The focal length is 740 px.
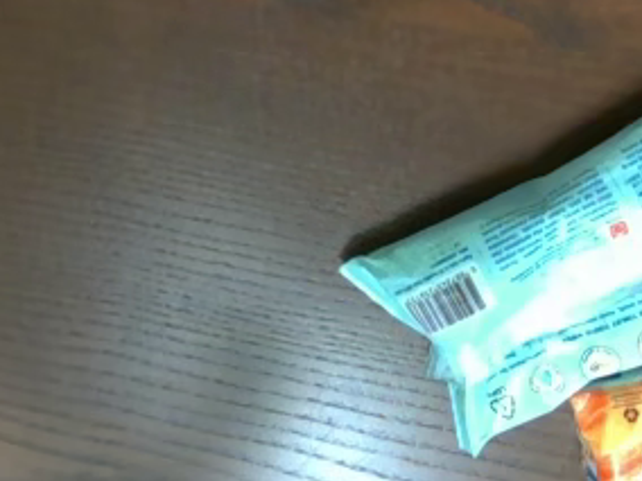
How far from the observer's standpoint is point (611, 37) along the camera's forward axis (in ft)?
0.770

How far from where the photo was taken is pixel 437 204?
25.1 cm

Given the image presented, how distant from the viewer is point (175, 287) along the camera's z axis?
0.864ft

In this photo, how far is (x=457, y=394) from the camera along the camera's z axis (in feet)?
0.826

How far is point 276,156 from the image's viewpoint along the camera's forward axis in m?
0.249

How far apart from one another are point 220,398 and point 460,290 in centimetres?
10.0

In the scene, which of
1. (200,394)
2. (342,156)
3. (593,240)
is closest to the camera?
(593,240)

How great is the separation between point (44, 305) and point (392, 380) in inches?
5.13

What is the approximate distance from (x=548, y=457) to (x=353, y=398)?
0.253 feet

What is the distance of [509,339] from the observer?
0.789ft

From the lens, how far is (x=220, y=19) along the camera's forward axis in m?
0.237

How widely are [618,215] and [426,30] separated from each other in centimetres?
8.3

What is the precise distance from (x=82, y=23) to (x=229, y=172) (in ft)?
0.223

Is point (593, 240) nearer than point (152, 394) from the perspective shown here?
Yes

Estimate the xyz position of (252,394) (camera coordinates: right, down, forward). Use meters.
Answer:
(-0.026, 0.057, 0.273)

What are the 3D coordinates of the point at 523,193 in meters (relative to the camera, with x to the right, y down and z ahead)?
(0.065, -0.015, 0.236)

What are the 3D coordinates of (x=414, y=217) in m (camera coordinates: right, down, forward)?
(0.032, -0.008, 0.253)

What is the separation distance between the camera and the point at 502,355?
0.243m

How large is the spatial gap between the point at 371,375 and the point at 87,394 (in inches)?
4.24

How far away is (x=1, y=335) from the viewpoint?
0.271m

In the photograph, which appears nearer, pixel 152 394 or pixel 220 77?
pixel 220 77

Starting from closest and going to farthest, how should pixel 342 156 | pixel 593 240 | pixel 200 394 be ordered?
pixel 593 240
pixel 342 156
pixel 200 394
